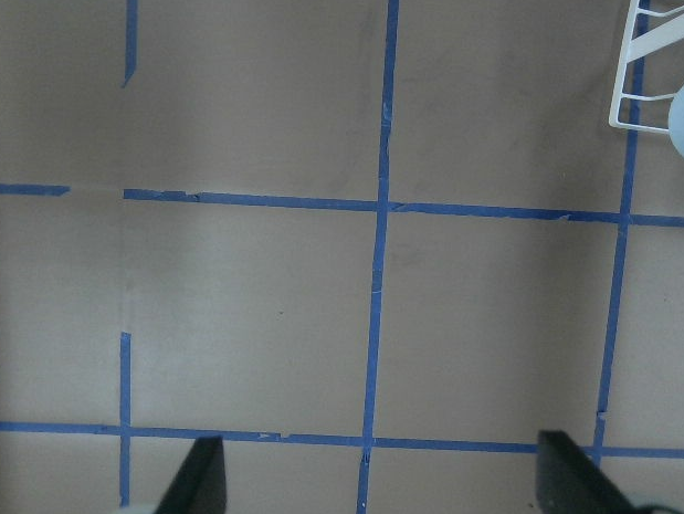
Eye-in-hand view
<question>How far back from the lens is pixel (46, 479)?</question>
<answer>~52.4 cm</answer>
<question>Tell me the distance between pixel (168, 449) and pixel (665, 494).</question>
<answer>~51.9 cm</answer>
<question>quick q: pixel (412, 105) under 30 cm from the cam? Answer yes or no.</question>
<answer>no</answer>
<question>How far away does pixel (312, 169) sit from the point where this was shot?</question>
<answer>~49.6 cm</answer>
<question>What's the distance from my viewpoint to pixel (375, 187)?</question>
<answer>~49.8 cm</answer>
